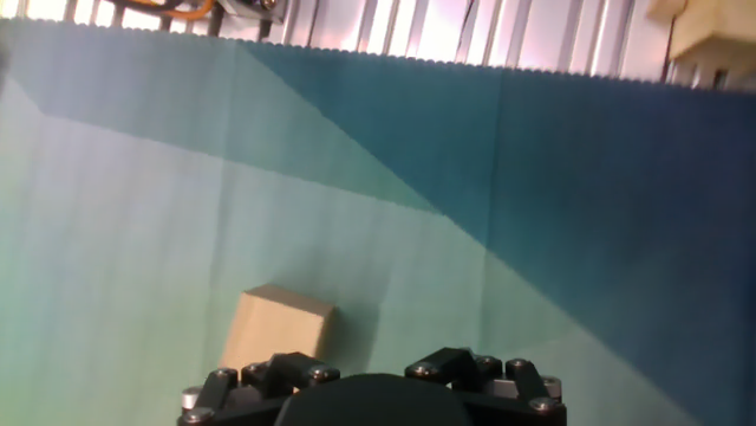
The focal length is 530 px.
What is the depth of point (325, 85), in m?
0.426
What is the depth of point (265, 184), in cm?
42.5
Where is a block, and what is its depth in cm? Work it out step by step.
Location: (279, 321)
Endpoints: (233, 321), (318, 349)
Apparent size = √((318 − 233)² + (349 − 321)²) = 89 px
Physical size ≈ 6.1 cm
Depth = focal length × physical size / apparent size = 530 × 6.1 / 89 = 36.3 cm
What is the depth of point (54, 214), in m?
0.430
